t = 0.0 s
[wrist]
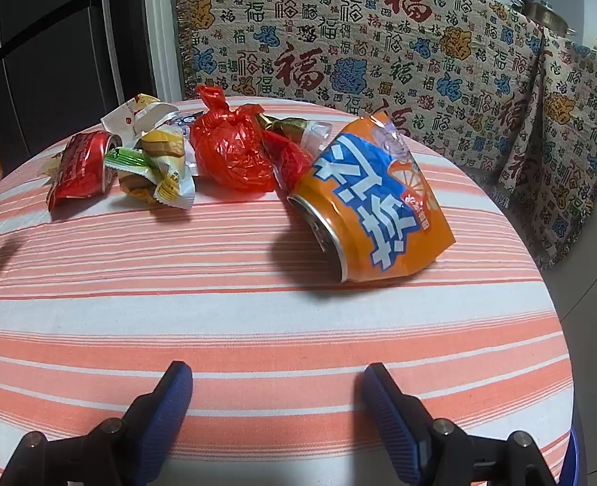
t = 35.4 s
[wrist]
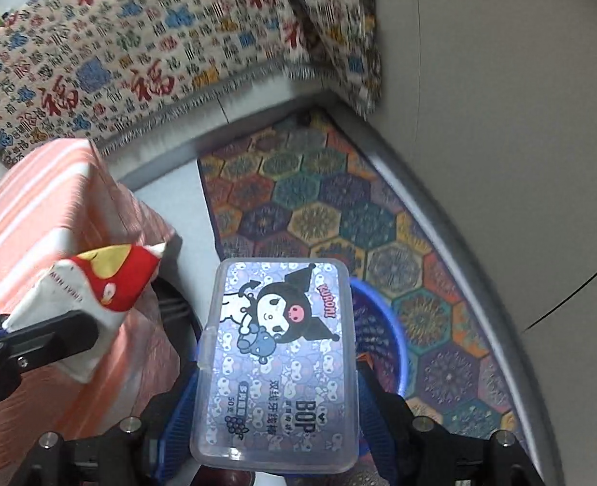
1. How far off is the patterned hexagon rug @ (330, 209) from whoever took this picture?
28.5 inches, roughly.
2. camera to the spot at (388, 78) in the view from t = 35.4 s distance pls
The spot at (388, 78) in the view from t = 35.4 s sits about 20.8 inches away.
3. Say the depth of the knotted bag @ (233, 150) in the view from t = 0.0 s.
Approximately 7.7 inches.
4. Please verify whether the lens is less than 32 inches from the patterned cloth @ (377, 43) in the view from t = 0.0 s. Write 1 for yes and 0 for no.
1
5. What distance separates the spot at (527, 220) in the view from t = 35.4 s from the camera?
That's 13.2 inches.
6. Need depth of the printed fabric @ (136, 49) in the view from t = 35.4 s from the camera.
The depth is 21.9 inches.
